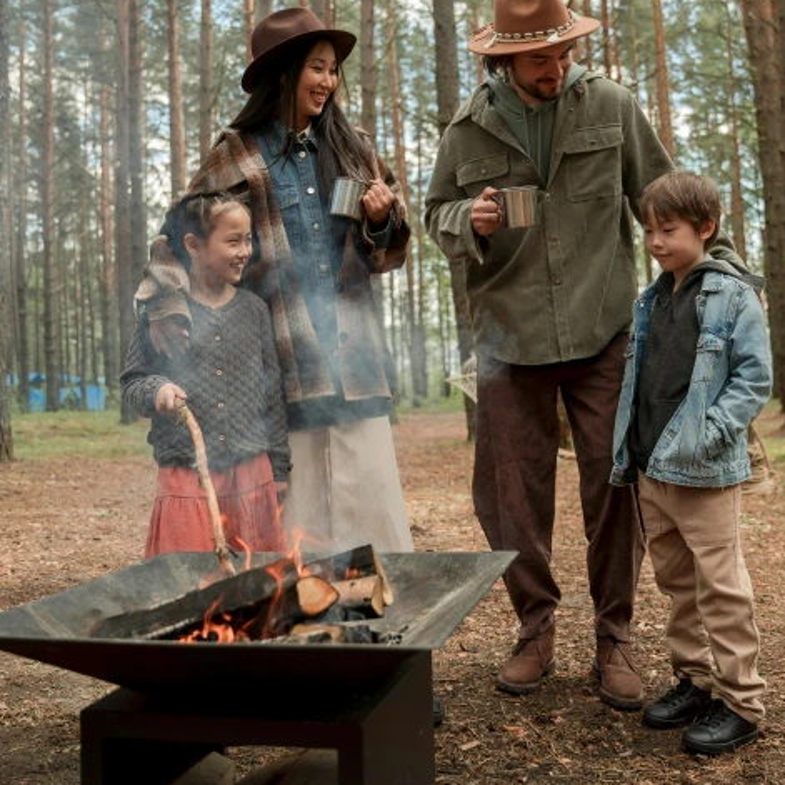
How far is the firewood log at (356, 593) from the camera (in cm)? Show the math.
Edges: (332, 586), (384, 586)
Physical size ≈ 11.4 cm
Apparent size = 384 - 332 = 52 px
Focal length ≈ 1040 px
Distance from the camera = focal length · physical size / apparent size = 1040 · 11.4 / 52 = 228.0 cm
